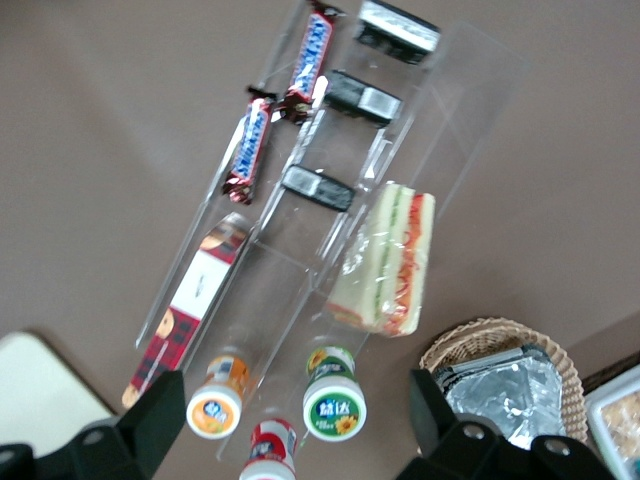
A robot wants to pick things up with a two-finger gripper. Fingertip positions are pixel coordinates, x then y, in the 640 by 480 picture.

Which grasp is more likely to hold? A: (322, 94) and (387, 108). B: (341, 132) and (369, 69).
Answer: B

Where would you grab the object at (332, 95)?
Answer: [[346, 127], [367, 77]]

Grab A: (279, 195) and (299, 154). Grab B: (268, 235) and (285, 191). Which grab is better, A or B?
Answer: A

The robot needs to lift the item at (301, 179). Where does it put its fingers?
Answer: [[308, 209], [327, 164]]

